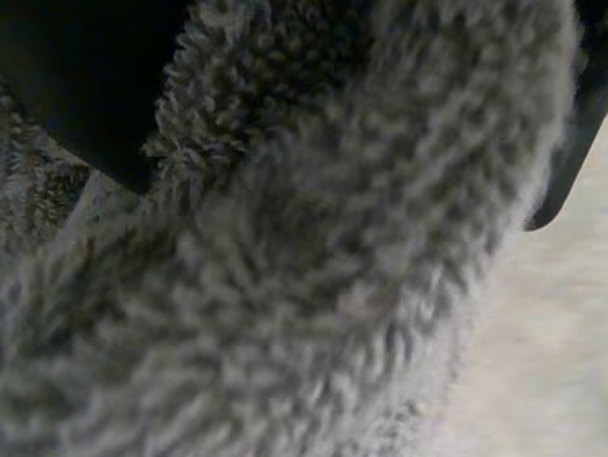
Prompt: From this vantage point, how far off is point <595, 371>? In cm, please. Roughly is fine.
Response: 53 cm.

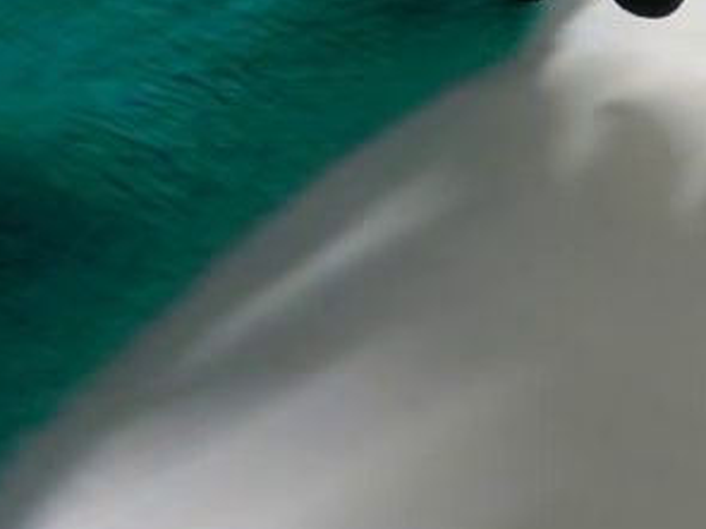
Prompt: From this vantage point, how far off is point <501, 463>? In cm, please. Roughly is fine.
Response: 13 cm.

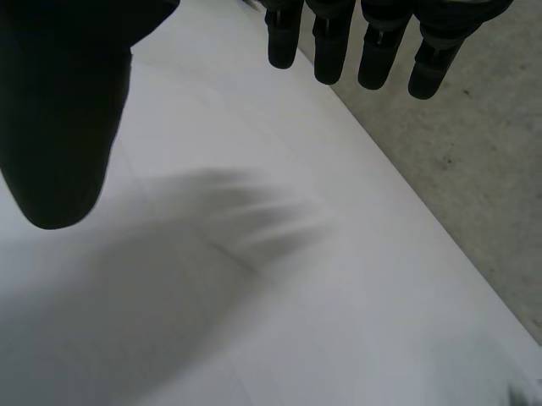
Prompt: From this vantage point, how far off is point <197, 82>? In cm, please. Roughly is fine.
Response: 31 cm.

